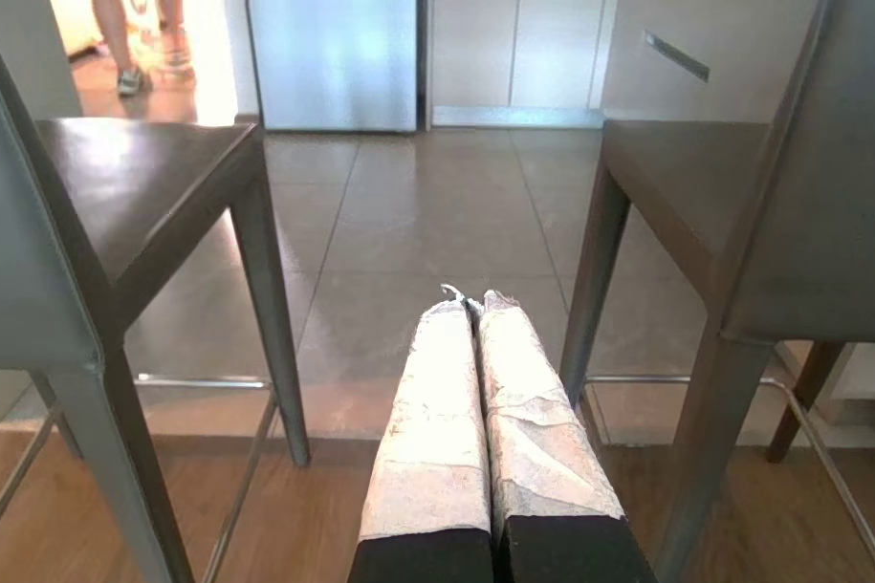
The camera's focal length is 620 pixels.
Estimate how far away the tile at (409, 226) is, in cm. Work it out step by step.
Actual size ≈ 57.2 cm
Endpoints: (336, 225), (539, 229)
Size in the image = √((539 - 336)² + (229 - 225)²) = 203 px
Distance from the camera = focal length · actual size / size in the image = 620 · 57.2 / 203 = 174.7 cm
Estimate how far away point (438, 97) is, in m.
2.450
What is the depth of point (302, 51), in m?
2.255
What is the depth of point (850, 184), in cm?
38.2
